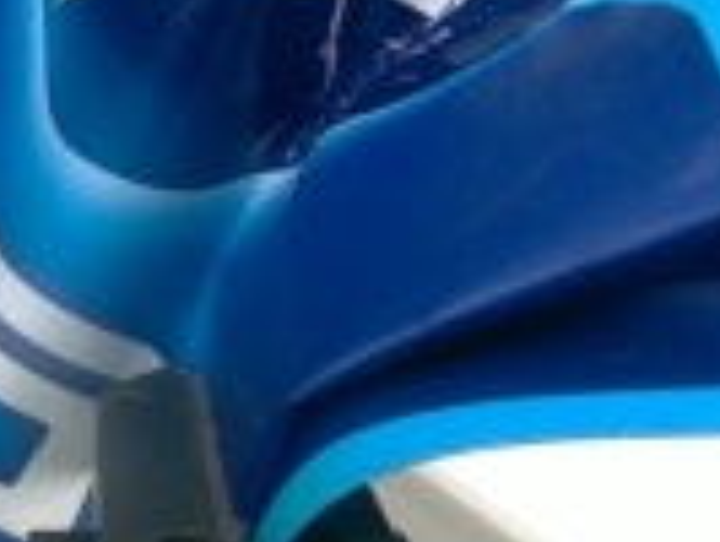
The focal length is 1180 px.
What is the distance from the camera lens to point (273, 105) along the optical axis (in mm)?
102

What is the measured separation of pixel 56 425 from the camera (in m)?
0.116

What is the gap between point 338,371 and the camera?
0.304 ft

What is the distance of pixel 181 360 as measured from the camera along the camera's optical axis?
114 mm

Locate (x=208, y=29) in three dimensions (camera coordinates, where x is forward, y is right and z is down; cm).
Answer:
(9.9, -1.3, -2.0)

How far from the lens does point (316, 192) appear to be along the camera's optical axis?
100 millimetres

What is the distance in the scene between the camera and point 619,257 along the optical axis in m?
0.084

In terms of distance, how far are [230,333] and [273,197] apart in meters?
0.013

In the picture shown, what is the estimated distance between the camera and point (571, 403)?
3.24 inches

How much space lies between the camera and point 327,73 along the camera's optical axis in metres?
0.101

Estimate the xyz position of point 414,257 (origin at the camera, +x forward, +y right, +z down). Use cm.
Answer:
(9.3, 0.4, -0.1)

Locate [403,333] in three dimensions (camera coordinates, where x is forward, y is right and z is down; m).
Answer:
(0.090, 0.003, 0.005)

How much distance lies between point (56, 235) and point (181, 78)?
0.020 metres

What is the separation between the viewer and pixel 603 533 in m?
0.324
